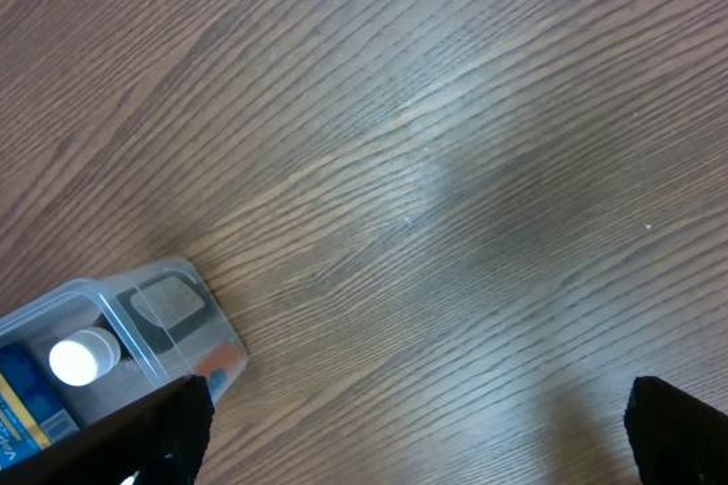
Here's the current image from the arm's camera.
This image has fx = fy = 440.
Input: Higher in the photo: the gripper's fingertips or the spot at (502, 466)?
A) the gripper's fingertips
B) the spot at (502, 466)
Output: A
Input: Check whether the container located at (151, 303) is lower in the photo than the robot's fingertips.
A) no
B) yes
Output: A
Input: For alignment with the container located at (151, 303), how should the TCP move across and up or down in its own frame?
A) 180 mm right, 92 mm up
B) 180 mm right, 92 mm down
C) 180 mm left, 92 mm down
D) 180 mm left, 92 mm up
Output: C
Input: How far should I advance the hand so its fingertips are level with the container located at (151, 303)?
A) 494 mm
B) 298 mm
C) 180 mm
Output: C
